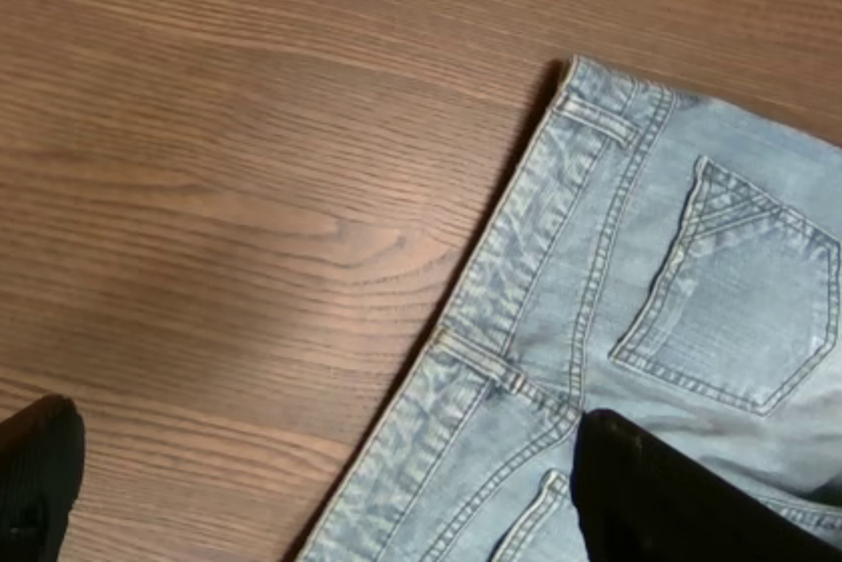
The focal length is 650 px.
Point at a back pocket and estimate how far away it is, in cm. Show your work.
Pixel: (734, 332)
Edge pixels: (702, 394), (786, 208)
Size in pixels = √((786 − 702)² + (394 − 208)²) = 204 px
Actual size ≈ 12.6 cm
Depth = focal length × actual size ÷ size in pixels = 650 × 12.6 ÷ 204 = 40.1 cm
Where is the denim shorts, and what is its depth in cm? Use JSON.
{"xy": [716, 282], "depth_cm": 39.2}
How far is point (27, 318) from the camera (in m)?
0.35
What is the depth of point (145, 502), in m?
0.35
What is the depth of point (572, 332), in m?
0.38
